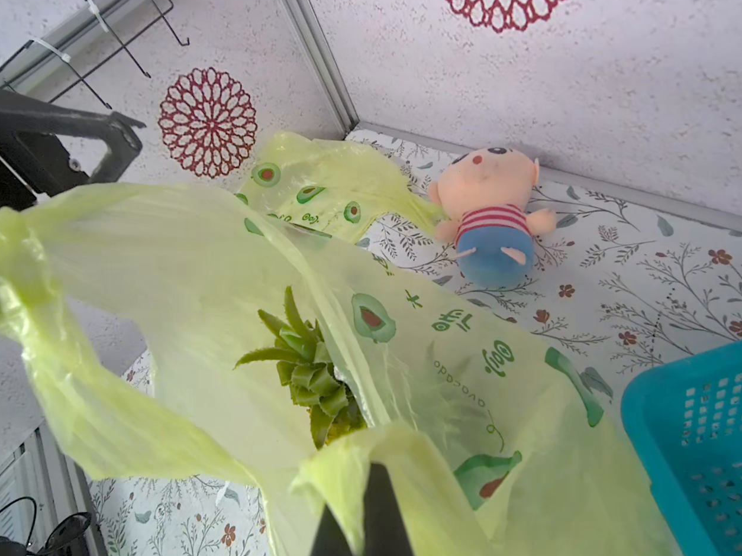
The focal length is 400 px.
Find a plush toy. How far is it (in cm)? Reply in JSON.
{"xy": [482, 190], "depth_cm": 46.8}
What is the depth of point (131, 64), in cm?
58.0
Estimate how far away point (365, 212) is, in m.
0.654
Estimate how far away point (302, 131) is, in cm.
81.5
